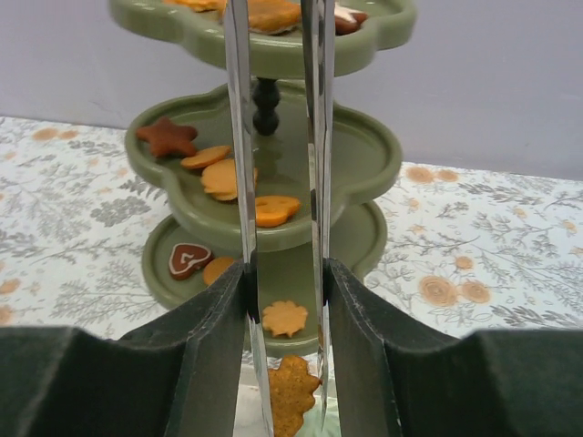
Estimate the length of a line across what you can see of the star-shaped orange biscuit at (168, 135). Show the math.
Physical size ≈ 4.8 cm
Edge pixels: (138, 137), (196, 135)
Size in pixels = sqrt((196 - 138)^2 + (137 - 135)^2) = 58 px
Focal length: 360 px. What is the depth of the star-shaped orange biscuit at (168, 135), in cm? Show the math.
Distance from the camera = focal length * physical size / size in pixels = 360 * 4.8 / 58 = 29.8 cm
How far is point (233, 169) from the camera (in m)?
0.28
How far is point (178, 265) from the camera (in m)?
0.39
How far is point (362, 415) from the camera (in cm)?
7.5
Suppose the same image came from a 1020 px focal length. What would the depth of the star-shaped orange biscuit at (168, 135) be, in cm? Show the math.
Distance from the camera = focal length * physical size / size in pixels = 1020 * 4.8 / 58 = 84.4 cm
